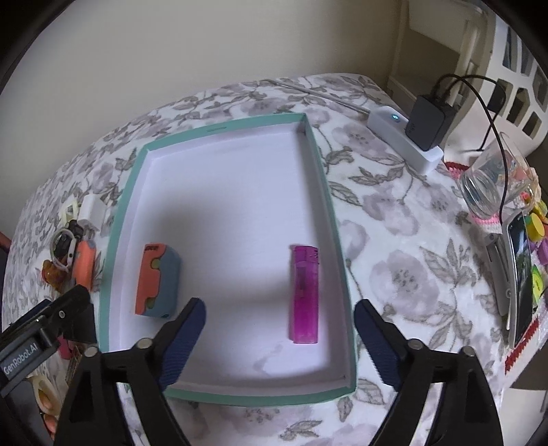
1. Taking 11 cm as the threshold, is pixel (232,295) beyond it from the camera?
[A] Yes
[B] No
[A] Yes
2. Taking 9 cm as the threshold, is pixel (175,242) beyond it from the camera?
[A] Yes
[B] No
[A] Yes
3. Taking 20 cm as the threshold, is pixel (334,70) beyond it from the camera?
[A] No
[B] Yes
[B] Yes
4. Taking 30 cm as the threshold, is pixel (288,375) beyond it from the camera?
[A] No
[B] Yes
[A] No
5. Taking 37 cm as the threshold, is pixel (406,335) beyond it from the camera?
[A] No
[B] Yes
[A] No
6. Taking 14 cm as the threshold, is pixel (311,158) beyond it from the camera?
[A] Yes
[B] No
[A] Yes
